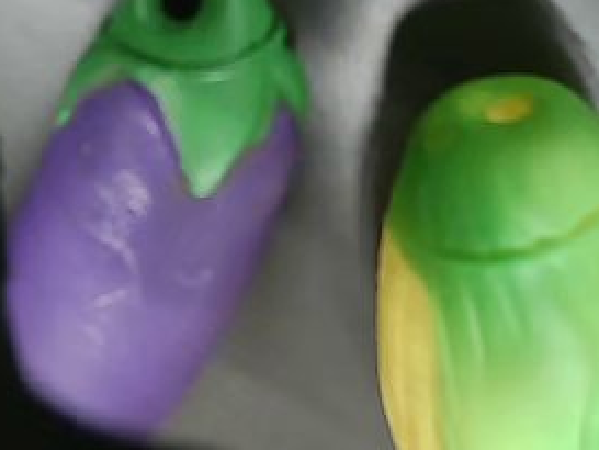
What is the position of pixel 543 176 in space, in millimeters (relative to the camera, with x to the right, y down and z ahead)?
(35, -7, 130)

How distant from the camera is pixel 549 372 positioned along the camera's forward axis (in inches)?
5.39

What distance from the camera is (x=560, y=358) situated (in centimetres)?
13.6

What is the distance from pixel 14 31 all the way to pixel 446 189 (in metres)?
0.078

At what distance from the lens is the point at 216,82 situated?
135 mm

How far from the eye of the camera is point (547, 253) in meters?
0.131

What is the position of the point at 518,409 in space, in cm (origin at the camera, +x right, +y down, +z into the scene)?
(3.5, 2.8, 14.1)

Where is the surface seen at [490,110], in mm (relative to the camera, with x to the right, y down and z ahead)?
(28, -17, 136)

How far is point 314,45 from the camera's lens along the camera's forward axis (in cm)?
15.7

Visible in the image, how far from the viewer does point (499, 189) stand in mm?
131

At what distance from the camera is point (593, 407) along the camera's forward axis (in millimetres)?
140

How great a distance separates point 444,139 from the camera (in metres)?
0.138

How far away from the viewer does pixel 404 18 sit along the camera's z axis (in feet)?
0.503
